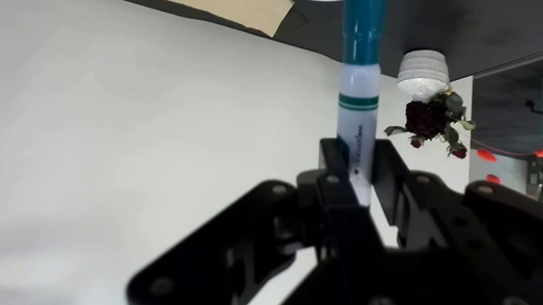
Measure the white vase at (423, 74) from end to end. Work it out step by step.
Physical size: about 8.0 cm
Opposite edges: (423, 50), (423, 101)
Apparent size = 101 - 50 = 51 px
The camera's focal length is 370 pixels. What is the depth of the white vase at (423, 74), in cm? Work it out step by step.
Depth = focal length * physical size / apparent size = 370 * 8.0 / 51 = 58.0 cm
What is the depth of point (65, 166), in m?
0.59
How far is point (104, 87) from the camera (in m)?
0.60
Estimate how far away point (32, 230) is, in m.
0.57
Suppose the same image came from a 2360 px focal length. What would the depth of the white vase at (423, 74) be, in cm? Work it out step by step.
Depth = focal length * physical size / apparent size = 2360 * 8.0 / 51 = 370.2 cm
